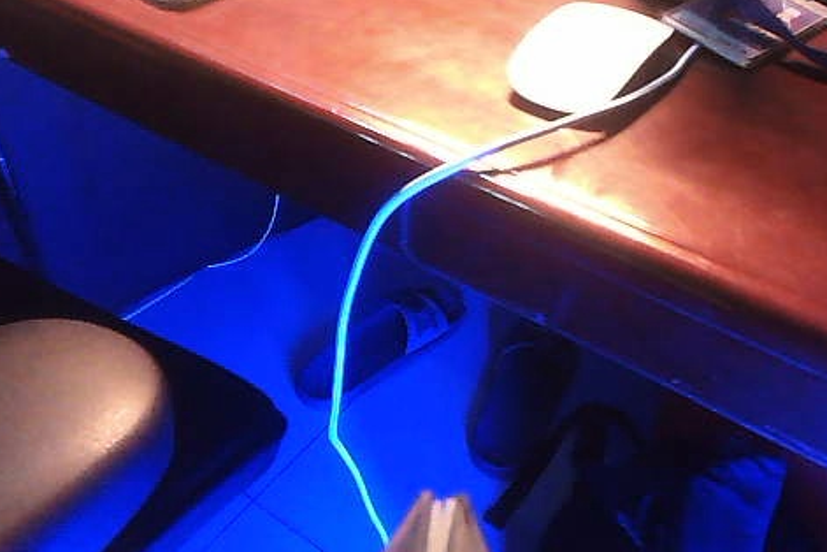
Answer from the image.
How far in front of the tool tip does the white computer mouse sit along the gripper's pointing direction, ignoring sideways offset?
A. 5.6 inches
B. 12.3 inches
B.

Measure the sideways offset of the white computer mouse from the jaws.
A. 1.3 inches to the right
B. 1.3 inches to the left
A.

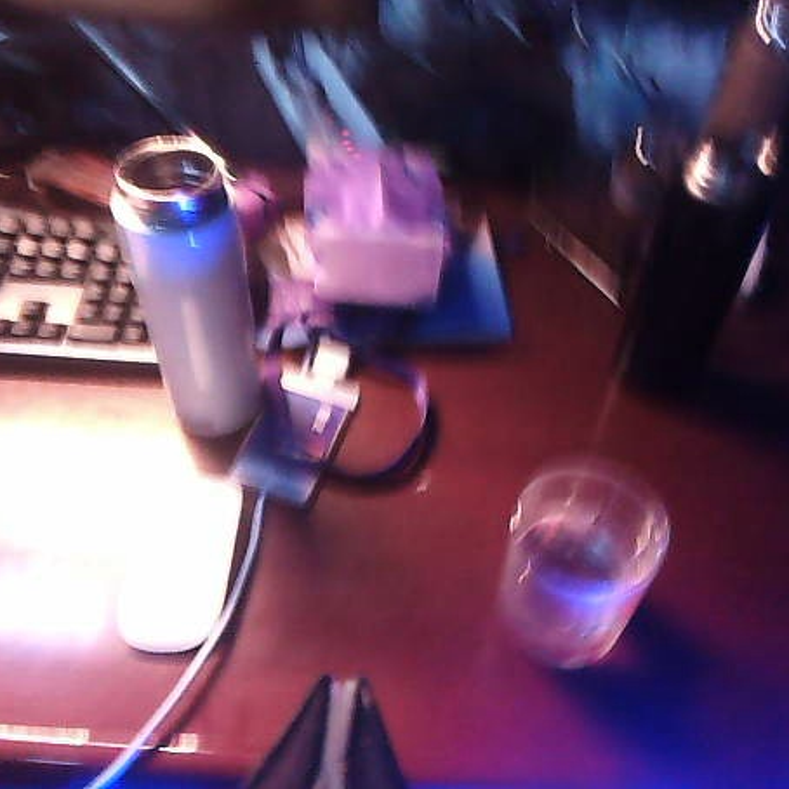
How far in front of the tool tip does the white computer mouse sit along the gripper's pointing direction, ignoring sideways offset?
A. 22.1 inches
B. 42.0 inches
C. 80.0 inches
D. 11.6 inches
D.

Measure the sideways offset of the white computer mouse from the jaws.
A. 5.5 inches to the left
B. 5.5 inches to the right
A.

